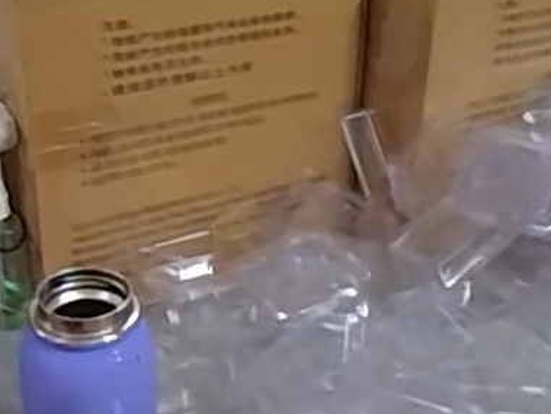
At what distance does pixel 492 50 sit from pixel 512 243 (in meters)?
0.16

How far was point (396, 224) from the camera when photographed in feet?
2.45

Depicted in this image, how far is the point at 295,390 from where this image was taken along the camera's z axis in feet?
2.02

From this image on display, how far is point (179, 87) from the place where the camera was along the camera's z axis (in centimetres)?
67.4

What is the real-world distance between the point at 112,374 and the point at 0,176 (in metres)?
0.24

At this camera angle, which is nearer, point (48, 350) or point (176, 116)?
point (48, 350)

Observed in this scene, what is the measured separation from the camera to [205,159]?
0.72m

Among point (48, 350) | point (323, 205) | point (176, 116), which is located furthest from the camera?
point (323, 205)

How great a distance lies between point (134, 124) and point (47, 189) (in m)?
0.08

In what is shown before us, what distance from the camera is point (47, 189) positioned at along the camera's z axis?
655mm

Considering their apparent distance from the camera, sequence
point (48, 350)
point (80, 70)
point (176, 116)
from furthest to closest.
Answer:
point (176, 116) > point (80, 70) > point (48, 350)

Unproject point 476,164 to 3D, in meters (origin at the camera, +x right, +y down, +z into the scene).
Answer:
(0.159, -0.034, 0.738)

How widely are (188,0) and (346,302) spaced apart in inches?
9.42

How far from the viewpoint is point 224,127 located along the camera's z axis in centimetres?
71.4

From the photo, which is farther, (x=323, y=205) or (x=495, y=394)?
(x=323, y=205)

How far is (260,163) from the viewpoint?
29.20 inches

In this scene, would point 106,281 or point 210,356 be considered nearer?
point 106,281

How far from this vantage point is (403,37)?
0.73 meters

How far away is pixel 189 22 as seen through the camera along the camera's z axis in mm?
651

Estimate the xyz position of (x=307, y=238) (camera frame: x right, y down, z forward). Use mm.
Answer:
(24, 25, 714)

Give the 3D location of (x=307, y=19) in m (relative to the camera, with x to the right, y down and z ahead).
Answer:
(0.024, -0.145, 0.709)

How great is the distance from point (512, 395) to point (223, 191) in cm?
26.6

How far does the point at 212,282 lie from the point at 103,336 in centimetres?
22.1
